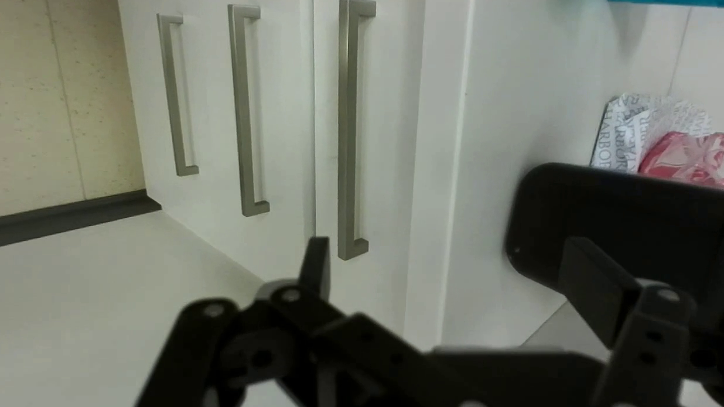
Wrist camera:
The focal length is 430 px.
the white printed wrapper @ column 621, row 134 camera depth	19.5 inches.
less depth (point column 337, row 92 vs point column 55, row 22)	Point column 337, row 92.
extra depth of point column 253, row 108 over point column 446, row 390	17.7 inches.
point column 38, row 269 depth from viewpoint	29.8 inches.
